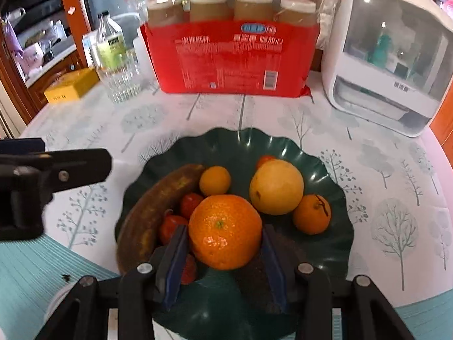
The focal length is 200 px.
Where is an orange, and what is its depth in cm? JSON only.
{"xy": [225, 231], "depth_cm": 10.2}
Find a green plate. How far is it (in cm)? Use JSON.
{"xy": [332, 247], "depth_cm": 16.7}
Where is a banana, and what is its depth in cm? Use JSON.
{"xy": [154, 211], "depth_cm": 17.7}
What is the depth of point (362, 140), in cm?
27.5
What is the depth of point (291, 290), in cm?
6.7
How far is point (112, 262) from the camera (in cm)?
18.3
